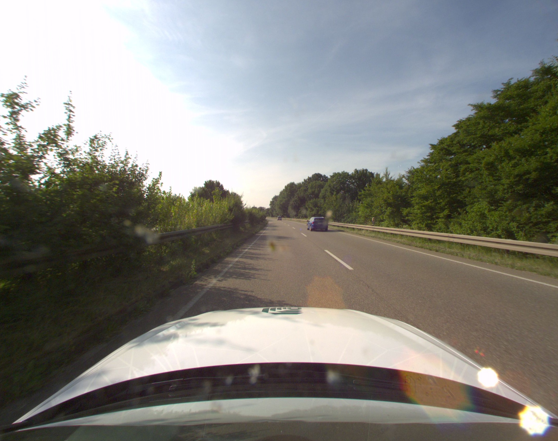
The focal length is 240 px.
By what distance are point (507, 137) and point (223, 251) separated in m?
14.4

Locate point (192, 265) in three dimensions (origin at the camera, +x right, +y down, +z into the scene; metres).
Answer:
(-2.40, 1.24, 6.75)

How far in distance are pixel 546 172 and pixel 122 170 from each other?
620 inches

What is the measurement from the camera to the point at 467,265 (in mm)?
7115

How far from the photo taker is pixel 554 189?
9.07m

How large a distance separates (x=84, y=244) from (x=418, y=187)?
18320 mm

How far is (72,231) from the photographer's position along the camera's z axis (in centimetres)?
359

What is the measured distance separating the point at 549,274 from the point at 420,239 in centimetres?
600

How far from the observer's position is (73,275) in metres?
4.08

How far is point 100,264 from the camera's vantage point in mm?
4855

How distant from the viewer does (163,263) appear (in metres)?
6.77

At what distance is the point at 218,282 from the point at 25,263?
3250mm

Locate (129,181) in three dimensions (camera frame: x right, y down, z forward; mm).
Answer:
(-3482, -903, 5606)

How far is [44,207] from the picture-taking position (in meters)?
3.06

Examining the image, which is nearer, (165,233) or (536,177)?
(165,233)

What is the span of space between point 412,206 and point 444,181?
349 centimetres

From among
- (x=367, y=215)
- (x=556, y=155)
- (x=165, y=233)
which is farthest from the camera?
(x=367, y=215)

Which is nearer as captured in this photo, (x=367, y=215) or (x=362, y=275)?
(x=362, y=275)

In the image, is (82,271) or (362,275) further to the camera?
(362,275)

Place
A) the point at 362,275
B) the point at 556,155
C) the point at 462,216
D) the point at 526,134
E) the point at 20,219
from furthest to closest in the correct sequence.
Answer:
the point at 462,216 > the point at 526,134 > the point at 556,155 > the point at 362,275 > the point at 20,219

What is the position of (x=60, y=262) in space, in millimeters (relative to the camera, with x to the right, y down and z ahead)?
(-3548, 671, 3952)

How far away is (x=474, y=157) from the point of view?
16422 mm

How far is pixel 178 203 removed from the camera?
861cm
